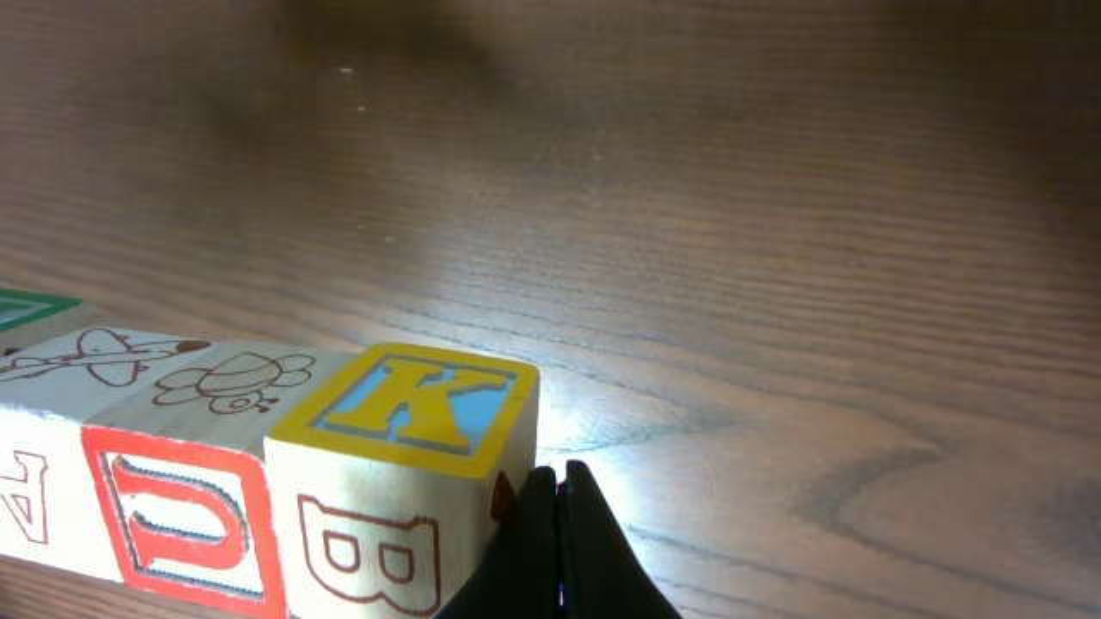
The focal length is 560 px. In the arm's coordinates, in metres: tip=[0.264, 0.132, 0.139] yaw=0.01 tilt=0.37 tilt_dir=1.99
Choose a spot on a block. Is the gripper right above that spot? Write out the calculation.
Block: pixel (365, 499)
Going straight down, the gripper lands at: (600, 355)
Gap right in the picture ≈ -0.021 m
Gap up in the picture ≈ 0.009 m, after correcting for the viewing angle (in raw pixels, the point is below the landing spot)
Picture right, in the arm's axes = (cos(yaw), sin(yaw)) = (cos(0.01), sin(0.01)) = (1.000, 0.010)
Picture up, in the arm's axes = (-sin(yaw), cos(yaw)) = (-0.010, 1.000)
Move = gap right × picture right + gap up × picture up = -0.021 × (1.000, 0.010) + 0.009 × (-0.010, 1.000) = (-0.021, 0.009) m
New position = tip + move = (0.264, 0.132) + (-0.021, 0.009) = (0.243, 0.141) m
Distance to move = √((-0.021)² + 0.009²) = 0.023 m
Lined up (within 0.02 m)? 0.023 ≥ 0.02, so no
